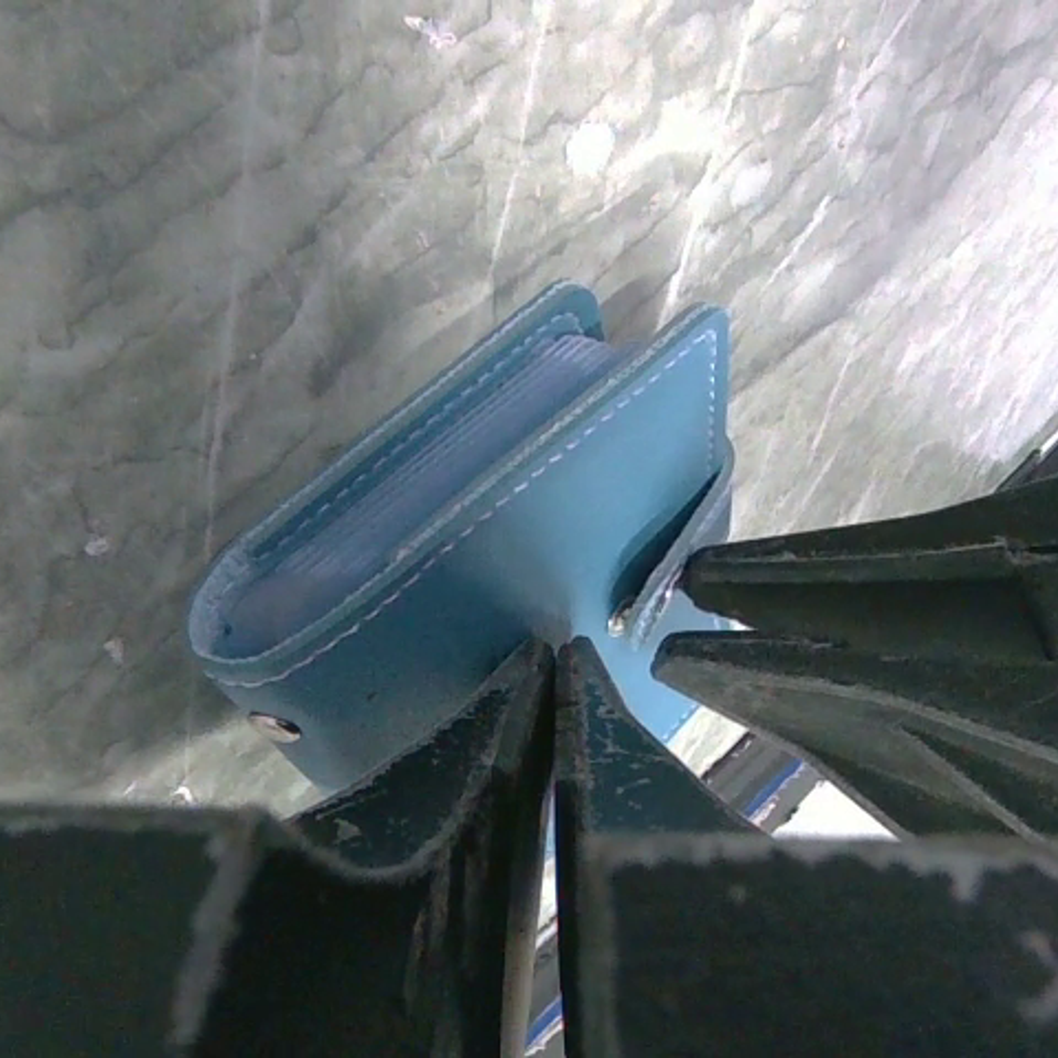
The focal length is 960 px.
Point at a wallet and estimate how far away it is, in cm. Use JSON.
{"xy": [503, 523], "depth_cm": 11.9}
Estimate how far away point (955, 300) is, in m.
0.246
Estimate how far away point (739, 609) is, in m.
0.163
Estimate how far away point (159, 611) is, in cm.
11.2
